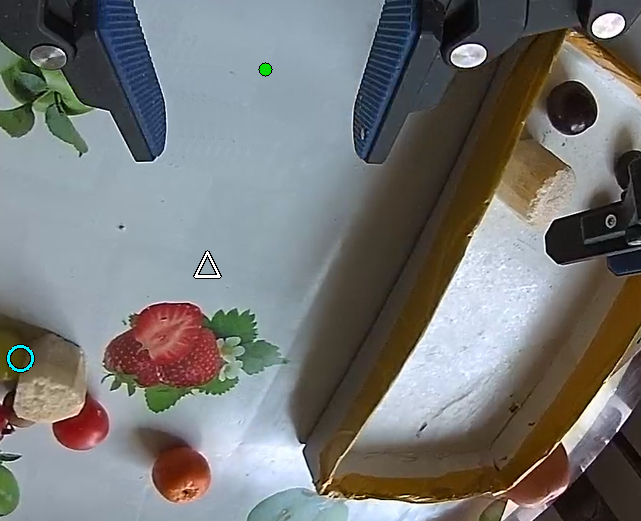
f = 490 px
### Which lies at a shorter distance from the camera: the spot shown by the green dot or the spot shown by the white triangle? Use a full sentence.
Between the spot shown by the green dot and the spot shown by the white triangle, the lens is nearest to the spot shown by the green dot.

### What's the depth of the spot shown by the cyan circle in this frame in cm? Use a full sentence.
From the viewpoint of this photo, the spot shown by the cyan circle is 19.6 centimetres away.

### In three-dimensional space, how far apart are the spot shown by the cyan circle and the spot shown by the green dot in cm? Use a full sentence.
The spot shown by the cyan circle and the spot shown by the green dot are 17.0 centimetres apart.

